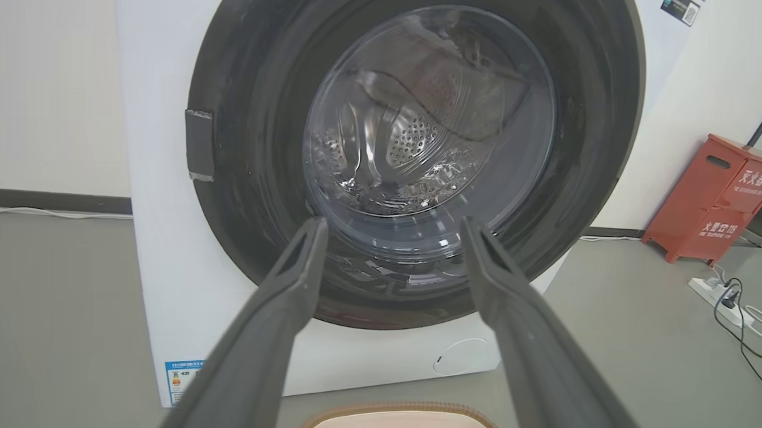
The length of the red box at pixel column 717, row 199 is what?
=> Approximately 43.8 centimetres.
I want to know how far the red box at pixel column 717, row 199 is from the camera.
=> Approximately 105.8 centimetres.
